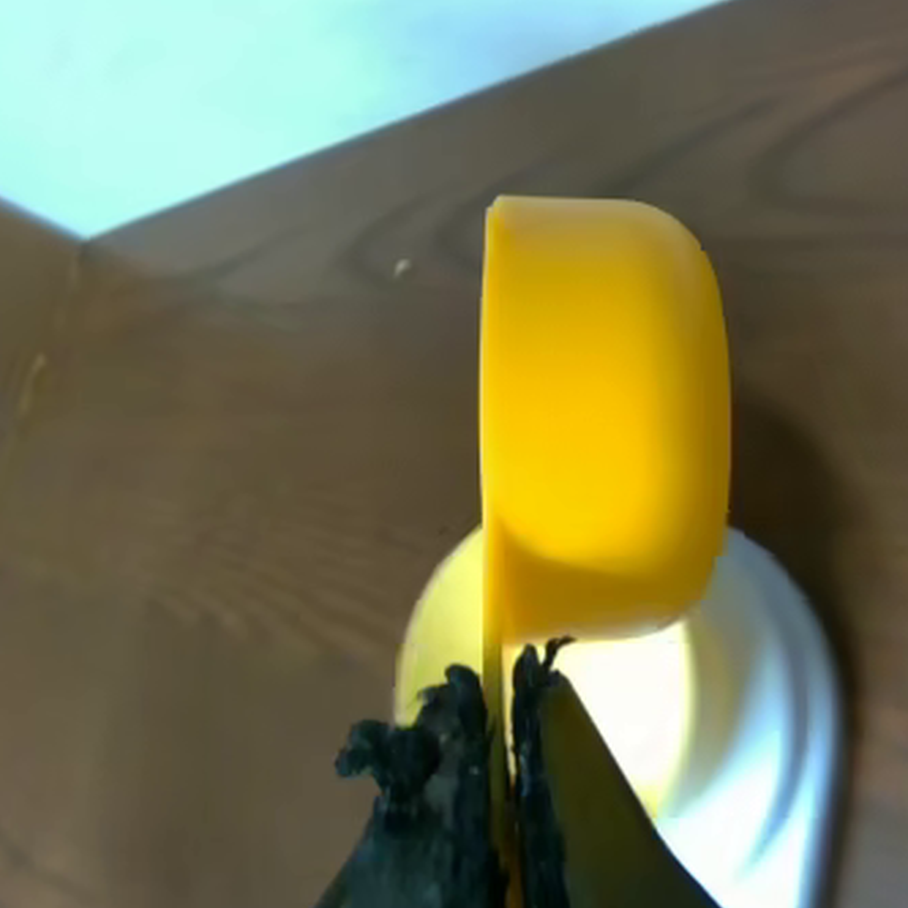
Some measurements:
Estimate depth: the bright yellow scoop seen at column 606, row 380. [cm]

10.1 centimetres

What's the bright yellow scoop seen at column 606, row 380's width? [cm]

2.9 centimetres

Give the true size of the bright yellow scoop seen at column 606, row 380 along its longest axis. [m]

0.054 metres

